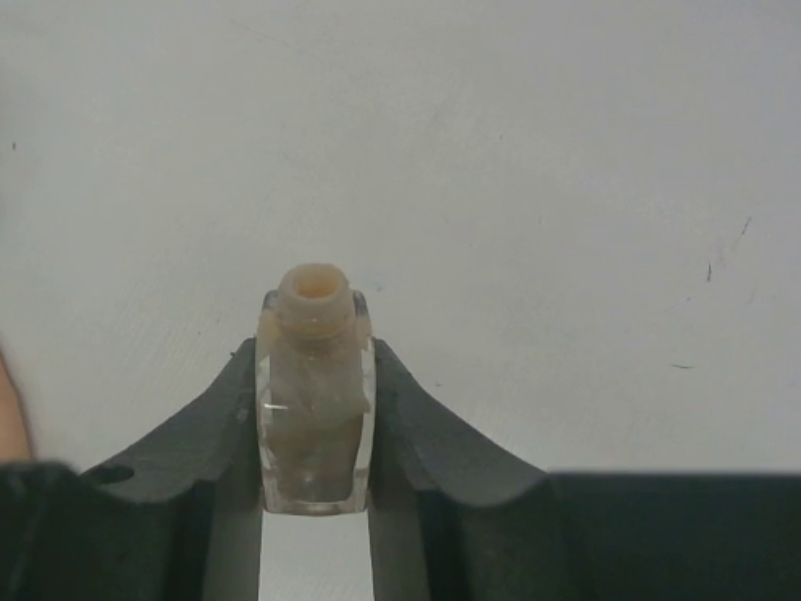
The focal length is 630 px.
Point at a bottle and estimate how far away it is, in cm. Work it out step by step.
Position in the image: (315, 351)
Endpoints: (315, 264), (315, 514)
Apparent span = 514 - 264 = 250 px
Actual span ≈ 4.5 cm
Distance = focal length · actual span / apparent span = 630 · 4.5 / 250 = 11.3 cm
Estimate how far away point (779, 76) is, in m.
0.451
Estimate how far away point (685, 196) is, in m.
0.439
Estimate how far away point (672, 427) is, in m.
0.404
